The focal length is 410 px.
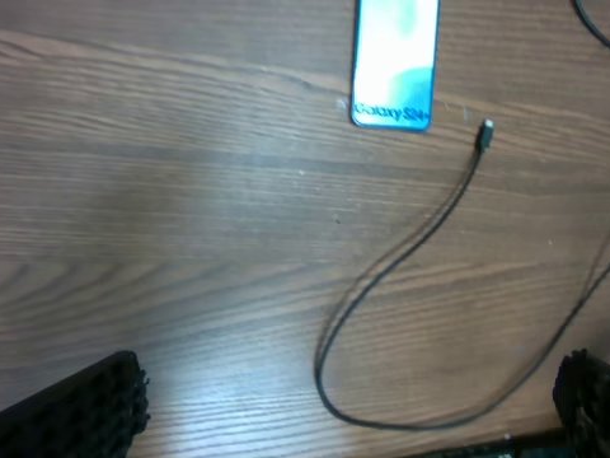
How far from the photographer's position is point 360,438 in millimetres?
404

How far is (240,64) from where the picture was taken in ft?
1.097

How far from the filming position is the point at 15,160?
0.311m

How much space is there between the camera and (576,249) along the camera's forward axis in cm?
43.6

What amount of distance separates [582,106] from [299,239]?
0.334m

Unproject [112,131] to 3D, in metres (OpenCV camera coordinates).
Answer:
(-0.143, -0.073, 0.321)

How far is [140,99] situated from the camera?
1.058 feet

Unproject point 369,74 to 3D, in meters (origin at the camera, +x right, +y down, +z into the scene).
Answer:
(0.055, -0.131, 0.348)

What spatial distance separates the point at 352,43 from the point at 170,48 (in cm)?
14.7

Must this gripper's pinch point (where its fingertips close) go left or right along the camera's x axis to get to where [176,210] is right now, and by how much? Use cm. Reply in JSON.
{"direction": "left", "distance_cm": 10.9}

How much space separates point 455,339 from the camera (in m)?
0.415

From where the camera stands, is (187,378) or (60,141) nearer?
(60,141)

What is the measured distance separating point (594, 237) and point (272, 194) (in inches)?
14.49

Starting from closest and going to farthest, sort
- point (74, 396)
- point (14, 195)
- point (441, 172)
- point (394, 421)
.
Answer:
1. point (74, 396)
2. point (14, 195)
3. point (441, 172)
4. point (394, 421)

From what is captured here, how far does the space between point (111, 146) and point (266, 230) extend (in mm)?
133

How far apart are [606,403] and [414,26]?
0.352 meters

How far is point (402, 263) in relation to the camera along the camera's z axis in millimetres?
390

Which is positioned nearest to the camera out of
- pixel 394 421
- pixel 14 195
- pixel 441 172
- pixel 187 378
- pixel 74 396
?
pixel 74 396

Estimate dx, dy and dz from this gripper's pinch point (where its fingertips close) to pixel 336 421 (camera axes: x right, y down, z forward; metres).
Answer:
(0.023, 0.152, 0.301)

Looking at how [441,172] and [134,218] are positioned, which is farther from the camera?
[441,172]

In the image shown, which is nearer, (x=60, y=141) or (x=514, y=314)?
(x=60, y=141)

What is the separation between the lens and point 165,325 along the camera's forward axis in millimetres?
349

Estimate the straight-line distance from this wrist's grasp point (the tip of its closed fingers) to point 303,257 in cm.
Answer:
27.2

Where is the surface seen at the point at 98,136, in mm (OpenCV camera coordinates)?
(-152, -68, 320)

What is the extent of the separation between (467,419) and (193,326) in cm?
30.5

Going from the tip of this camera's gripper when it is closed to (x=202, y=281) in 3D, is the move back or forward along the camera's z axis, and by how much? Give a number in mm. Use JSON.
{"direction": "forward", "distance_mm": 256}

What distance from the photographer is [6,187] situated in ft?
1.024
